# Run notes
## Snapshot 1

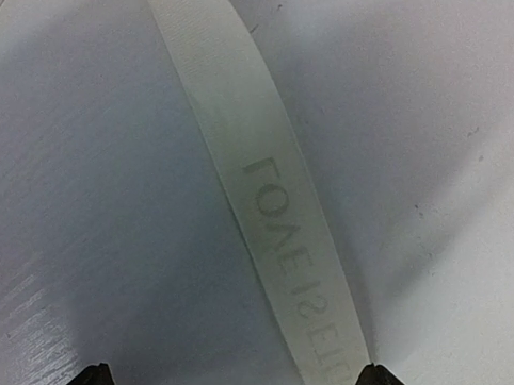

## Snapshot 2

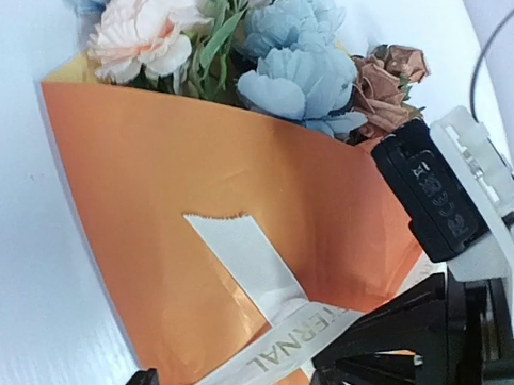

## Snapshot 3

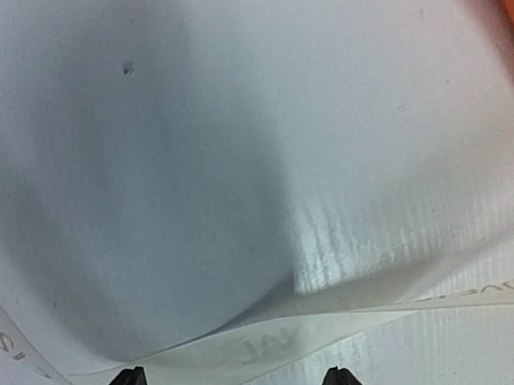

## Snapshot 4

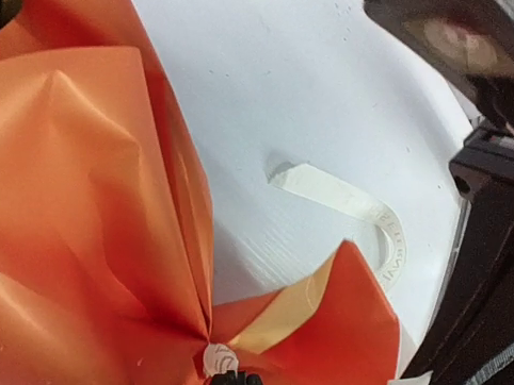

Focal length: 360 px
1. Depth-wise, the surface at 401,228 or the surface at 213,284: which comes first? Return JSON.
{"estimate": "surface at 213,284"}
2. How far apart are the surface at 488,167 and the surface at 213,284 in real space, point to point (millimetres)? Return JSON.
{"estimate_mm": 163}
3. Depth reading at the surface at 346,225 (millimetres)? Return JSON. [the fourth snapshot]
{"estimate_mm": 290}
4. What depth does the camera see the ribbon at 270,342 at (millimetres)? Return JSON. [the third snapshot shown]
{"estimate_mm": 123}
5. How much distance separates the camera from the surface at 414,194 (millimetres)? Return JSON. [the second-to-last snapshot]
{"estimate_mm": 122}
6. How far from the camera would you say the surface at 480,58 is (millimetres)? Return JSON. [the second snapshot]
{"estimate_mm": 548}
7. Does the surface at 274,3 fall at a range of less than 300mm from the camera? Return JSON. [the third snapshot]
{"estimate": true}
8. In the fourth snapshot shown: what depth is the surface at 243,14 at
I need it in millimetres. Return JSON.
{"estimate_mm": 284}
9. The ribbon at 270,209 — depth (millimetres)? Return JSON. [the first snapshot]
{"estimate_mm": 105}
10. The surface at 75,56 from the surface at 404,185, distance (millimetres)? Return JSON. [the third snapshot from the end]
{"estimate_mm": 190}
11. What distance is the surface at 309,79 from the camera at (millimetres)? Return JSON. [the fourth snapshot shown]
{"estimate_mm": 309}
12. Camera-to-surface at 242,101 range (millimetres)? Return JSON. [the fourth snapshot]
{"estimate_mm": 259}
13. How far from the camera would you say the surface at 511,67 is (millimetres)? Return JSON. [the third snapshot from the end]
{"estimate_mm": 544}
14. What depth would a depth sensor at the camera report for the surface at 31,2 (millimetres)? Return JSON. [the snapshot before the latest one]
{"estimate_mm": 106}
